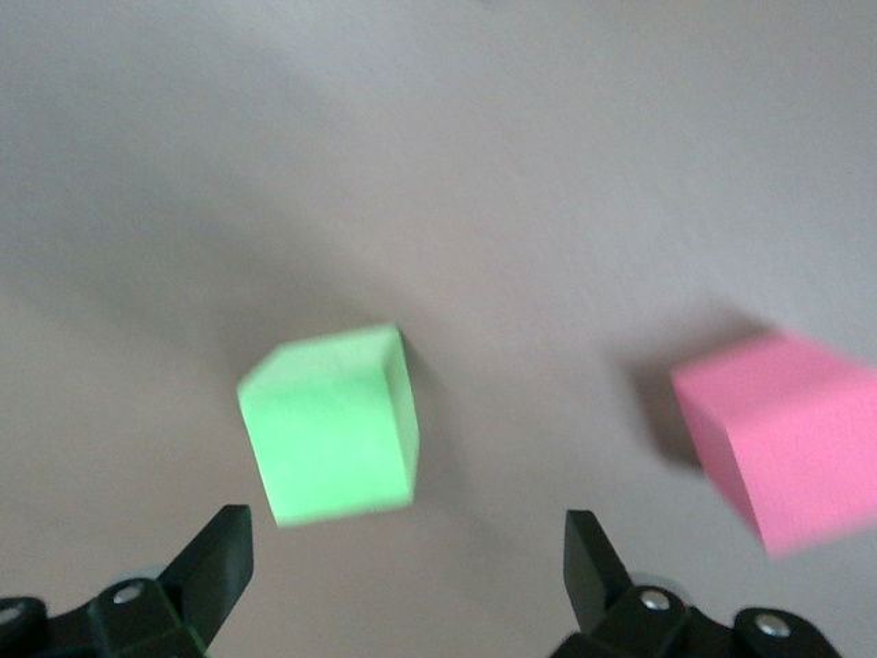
Prompt: Measure the sideways offset of the block at (326, 405) from the jaws. Reply in plain English.
Response: About 3.3 centimeters left, I think.

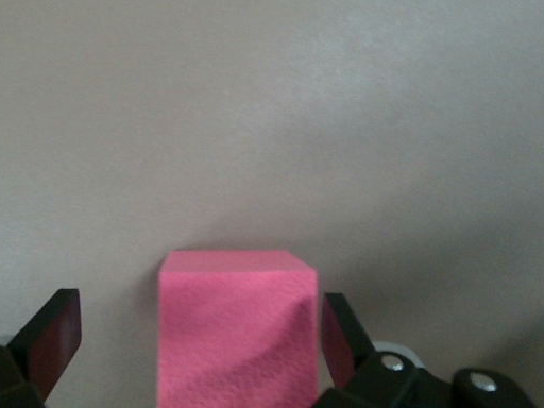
Prompt: Measure the sideways offset of the pink block at (237, 327) from the jaws. Reply in plain English.
Response: About 1.4 centimeters right, I think.

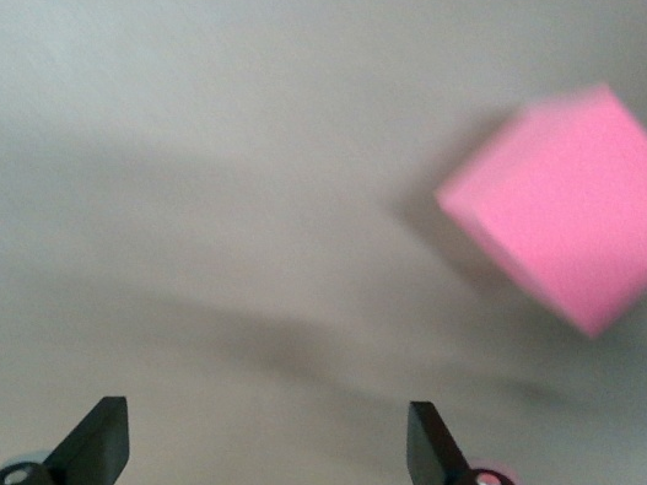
Prompt: Measure the sideways offset of the pink block at (571, 197) from the jaws. Reply in plain English.
Response: About 10.5 centimeters right, I think.

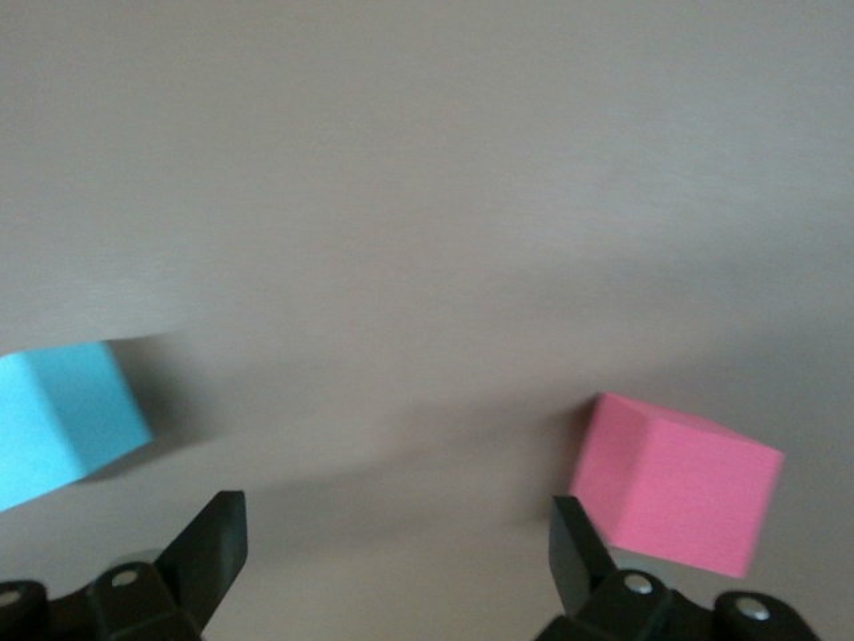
Prompt: Measure the sideways offset of the pink block at (674, 488) from the jaws. Reply in plain English.
Response: About 11.6 centimeters right, I think.

